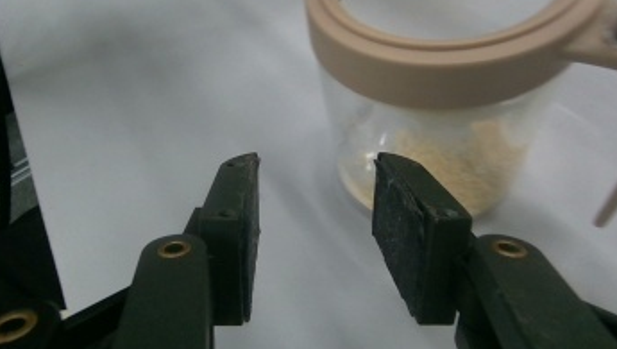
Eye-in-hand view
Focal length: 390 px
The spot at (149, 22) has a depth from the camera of 30 cm.
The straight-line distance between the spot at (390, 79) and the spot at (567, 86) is 14 cm.
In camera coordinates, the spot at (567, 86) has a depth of 19 cm.
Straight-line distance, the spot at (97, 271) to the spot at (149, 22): 20 cm.
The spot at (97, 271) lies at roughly 18 cm from the camera.
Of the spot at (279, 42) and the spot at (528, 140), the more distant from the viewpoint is the spot at (279, 42).
